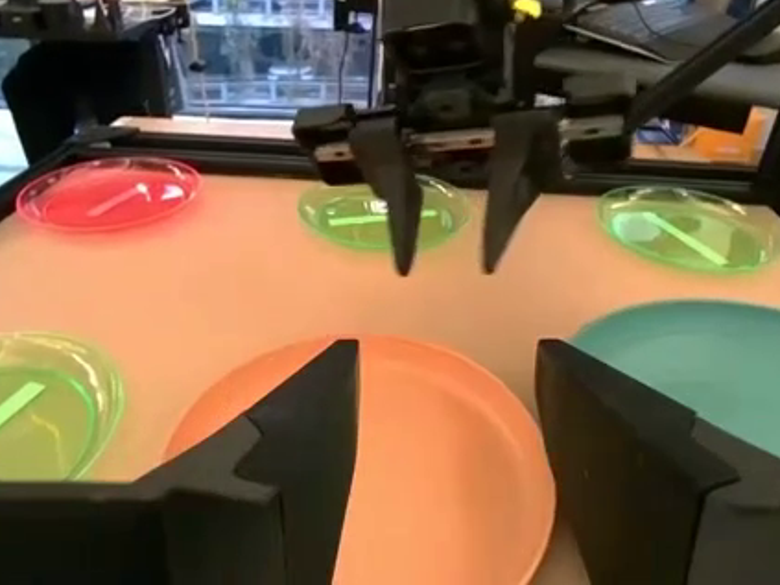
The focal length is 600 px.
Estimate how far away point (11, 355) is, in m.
0.371
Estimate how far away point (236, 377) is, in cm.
34.4
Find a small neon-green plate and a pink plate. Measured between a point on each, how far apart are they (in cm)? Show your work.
Small neon-green plate: pixel (686, 227), depth ≈ 53.8 cm
Pink plate: pixel (109, 194), depth ≈ 56.7 cm
Gap across the image ≈ 53.7 cm
Depth gap = 56.7 − 53.8 = 2.9 cm
Total distance = √(gap across the image² + depth gap²) = √(53.7² + 2.9²) = 53.8 cm
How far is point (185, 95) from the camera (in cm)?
234.9
